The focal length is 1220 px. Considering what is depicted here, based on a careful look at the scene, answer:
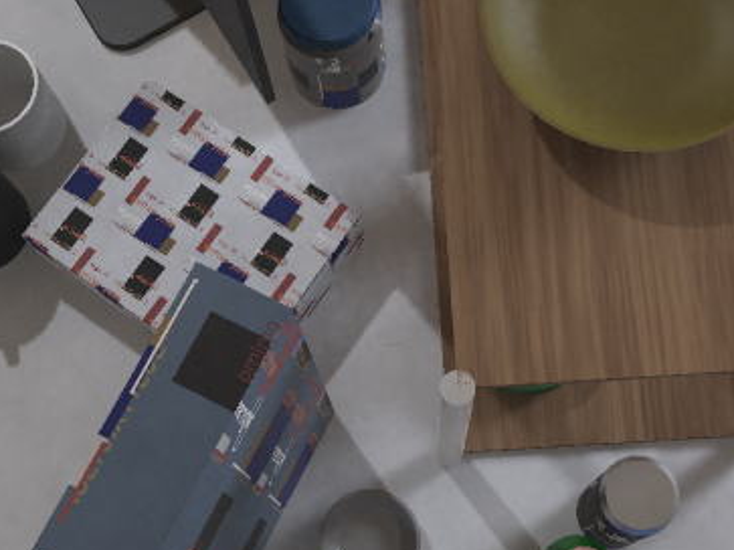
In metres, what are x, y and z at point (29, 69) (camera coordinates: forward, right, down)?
(1.009, -0.277, -0.168)

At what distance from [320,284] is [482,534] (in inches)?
9.03

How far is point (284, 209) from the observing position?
0.944 meters

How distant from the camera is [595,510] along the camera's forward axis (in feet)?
2.713

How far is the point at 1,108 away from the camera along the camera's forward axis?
1.042m

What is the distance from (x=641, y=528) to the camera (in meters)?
0.792

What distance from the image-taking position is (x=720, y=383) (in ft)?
3.096

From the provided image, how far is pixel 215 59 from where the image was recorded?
105.0 cm

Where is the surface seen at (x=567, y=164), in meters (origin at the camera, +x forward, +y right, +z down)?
(0.725, 0.119, -0.065)

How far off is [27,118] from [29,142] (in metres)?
0.033

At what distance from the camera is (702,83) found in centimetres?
72.9

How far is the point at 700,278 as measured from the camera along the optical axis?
2.303 ft

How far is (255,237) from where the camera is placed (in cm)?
93.9

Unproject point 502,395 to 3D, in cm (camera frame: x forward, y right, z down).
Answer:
(94.9, 10.6, 9.4)
